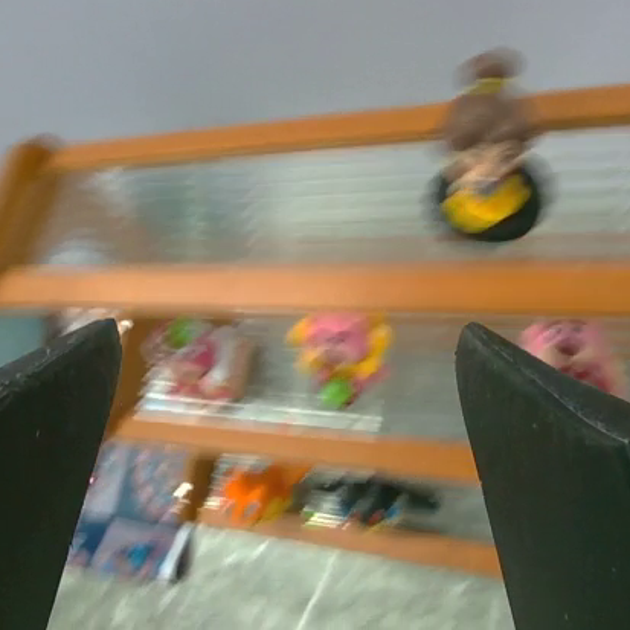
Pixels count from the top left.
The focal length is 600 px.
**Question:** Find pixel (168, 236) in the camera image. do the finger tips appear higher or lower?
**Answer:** lower

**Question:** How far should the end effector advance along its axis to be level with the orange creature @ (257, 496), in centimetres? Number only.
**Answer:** 6.6

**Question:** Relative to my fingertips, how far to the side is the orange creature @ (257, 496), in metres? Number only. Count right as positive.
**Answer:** -0.030

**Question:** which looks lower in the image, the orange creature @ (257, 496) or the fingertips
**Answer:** the orange creature @ (257, 496)

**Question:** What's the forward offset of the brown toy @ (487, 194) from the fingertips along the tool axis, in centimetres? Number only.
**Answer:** 7.9

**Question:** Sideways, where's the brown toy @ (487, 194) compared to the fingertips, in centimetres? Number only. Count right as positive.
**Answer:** +7.2

